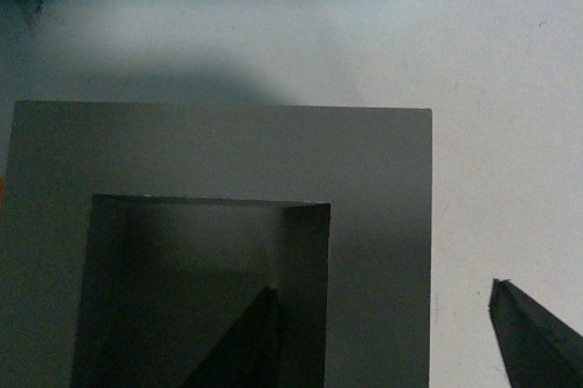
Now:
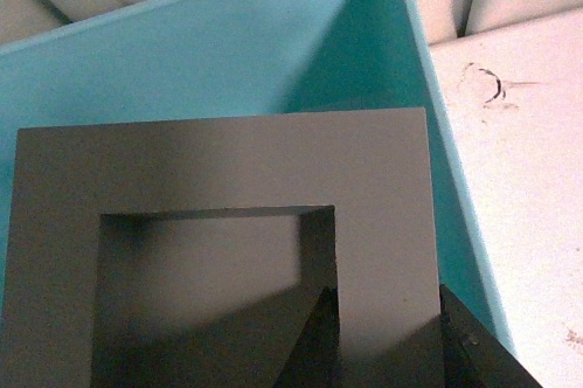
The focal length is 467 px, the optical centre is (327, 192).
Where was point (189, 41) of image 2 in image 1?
out of view
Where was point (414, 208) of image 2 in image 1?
moved
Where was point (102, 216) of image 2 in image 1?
on the gripper
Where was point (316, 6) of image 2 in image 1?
out of view
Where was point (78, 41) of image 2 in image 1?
out of view
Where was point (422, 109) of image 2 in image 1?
moved
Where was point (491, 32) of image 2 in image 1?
out of view
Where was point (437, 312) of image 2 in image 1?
on the gripper
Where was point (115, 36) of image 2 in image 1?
out of view
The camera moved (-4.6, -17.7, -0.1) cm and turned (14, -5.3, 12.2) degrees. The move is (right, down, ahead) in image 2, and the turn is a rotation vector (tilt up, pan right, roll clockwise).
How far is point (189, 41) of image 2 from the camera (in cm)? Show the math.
In image 1: out of view, so can't triangulate
Depth: about 21.5 cm
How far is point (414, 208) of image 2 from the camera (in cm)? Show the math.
In image 1: it moved, so can't triangulate
Depth: about 8.7 cm
